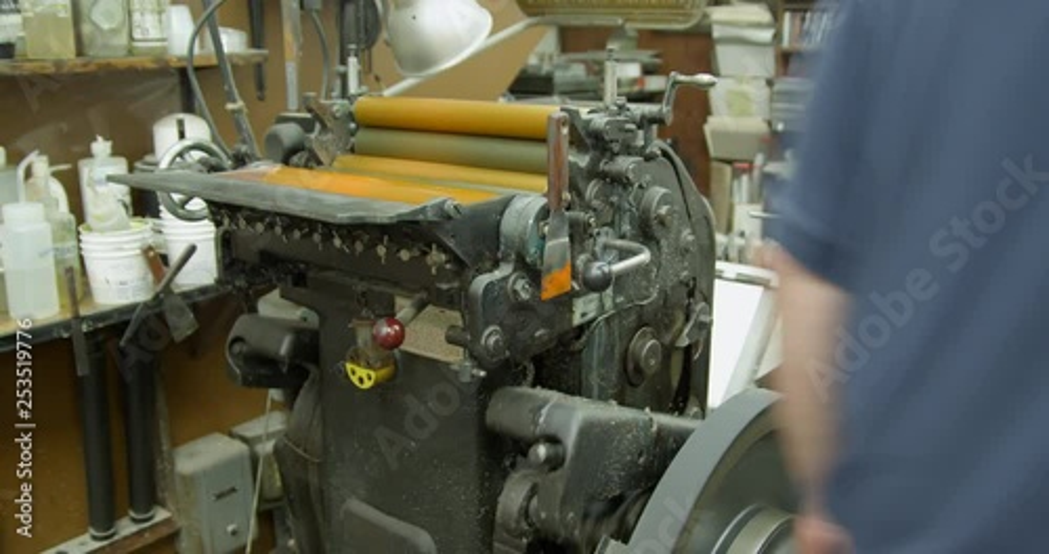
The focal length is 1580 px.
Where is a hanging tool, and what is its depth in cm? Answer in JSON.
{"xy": [557, 210], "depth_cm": 228.5}
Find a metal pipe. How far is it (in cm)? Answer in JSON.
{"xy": [97, 441], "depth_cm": 301.6}
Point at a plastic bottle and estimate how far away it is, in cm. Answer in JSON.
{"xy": [57, 231], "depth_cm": 282.0}
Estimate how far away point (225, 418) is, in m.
3.37
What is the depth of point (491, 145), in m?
2.50
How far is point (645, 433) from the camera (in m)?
2.34
